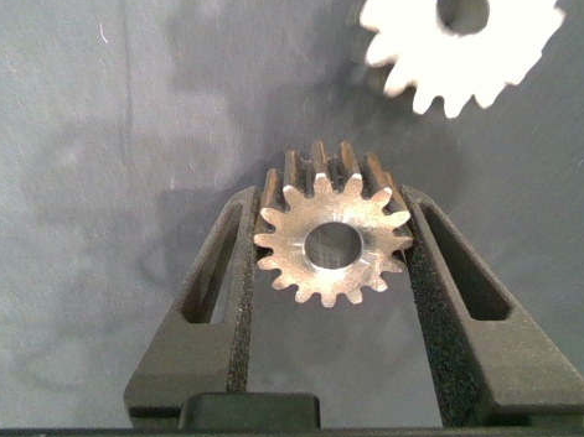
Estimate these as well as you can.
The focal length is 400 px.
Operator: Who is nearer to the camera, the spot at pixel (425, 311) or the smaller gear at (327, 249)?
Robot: the spot at pixel (425, 311)
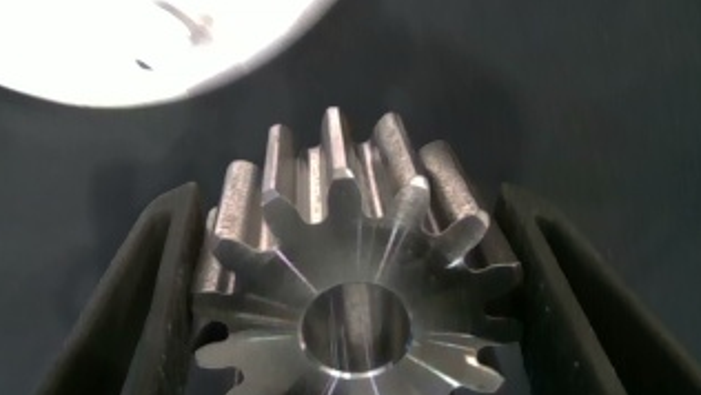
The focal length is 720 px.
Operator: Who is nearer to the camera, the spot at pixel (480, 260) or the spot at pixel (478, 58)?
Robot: the spot at pixel (480, 260)
